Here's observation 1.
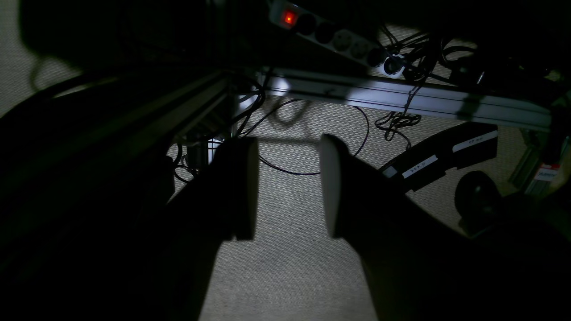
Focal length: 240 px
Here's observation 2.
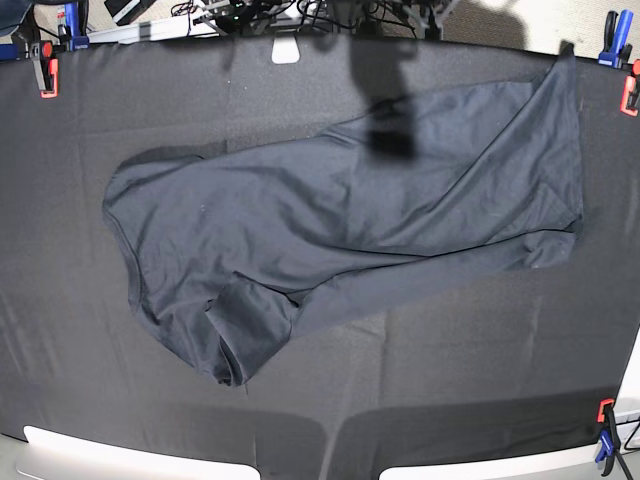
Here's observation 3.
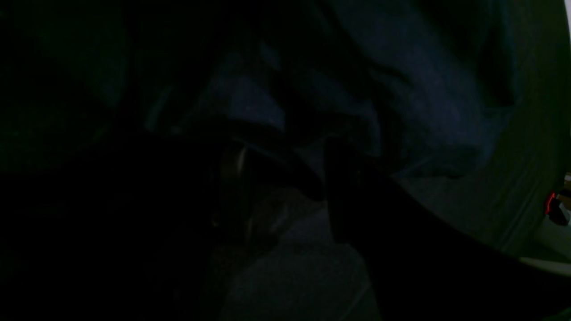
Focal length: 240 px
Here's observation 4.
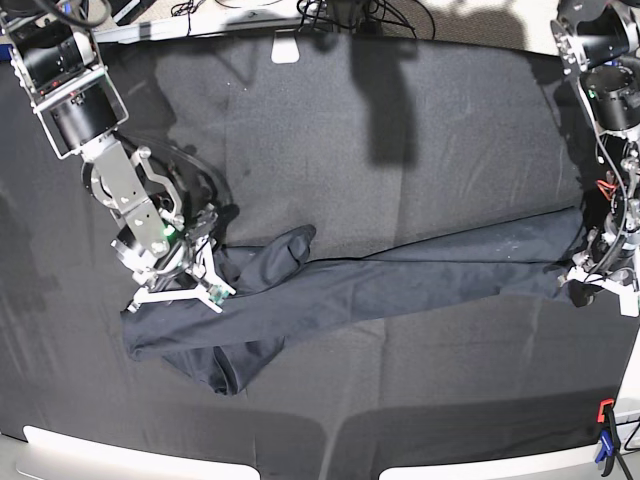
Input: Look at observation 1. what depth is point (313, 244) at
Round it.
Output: Estimated at 102 cm.
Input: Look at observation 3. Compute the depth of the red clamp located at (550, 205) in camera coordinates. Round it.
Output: Estimated at 47 cm.
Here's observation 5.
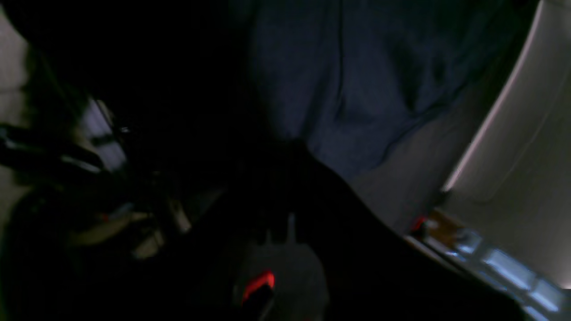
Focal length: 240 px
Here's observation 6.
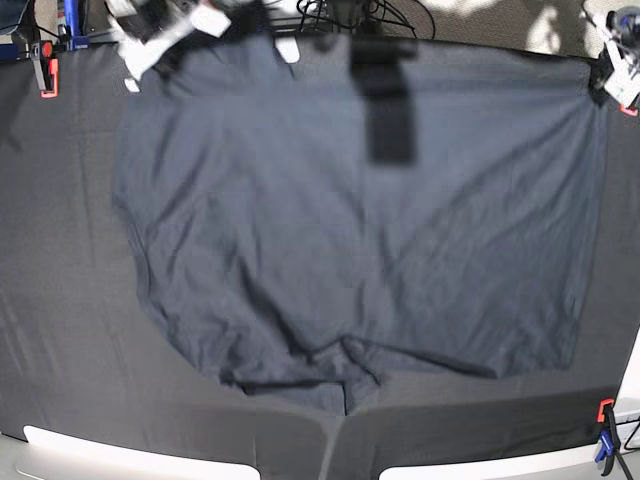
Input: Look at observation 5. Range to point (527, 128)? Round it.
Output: Around 61 cm.
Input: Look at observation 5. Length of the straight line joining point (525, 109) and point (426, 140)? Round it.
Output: Around 45 cm.
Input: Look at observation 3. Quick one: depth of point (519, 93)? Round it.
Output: 28 cm or so.
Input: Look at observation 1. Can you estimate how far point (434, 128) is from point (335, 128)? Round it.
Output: 29 cm or so.
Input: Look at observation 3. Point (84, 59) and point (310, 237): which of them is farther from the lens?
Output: That would be point (310, 237).
